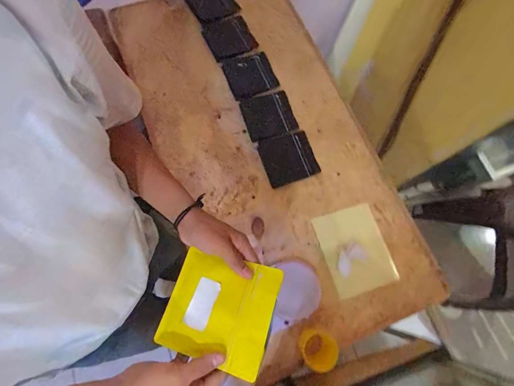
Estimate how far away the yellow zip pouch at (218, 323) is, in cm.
37.4
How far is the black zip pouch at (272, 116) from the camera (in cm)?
83.0
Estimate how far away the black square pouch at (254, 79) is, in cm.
86.7
